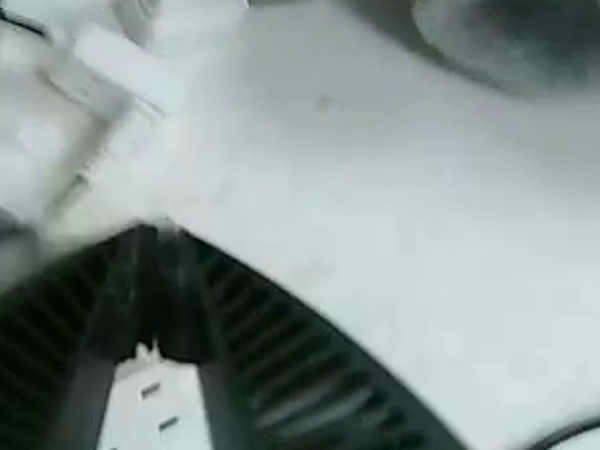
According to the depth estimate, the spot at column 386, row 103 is 37 centimeters from the camera.
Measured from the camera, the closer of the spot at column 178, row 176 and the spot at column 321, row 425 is the spot at column 321, row 425.
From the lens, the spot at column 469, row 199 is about 36 centimeters away.
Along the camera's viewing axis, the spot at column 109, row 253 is 12 centimeters out.
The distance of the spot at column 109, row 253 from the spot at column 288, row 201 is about 21 centimeters.
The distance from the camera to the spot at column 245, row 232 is 32 centimeters.
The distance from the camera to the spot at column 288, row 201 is 33 centimeters.
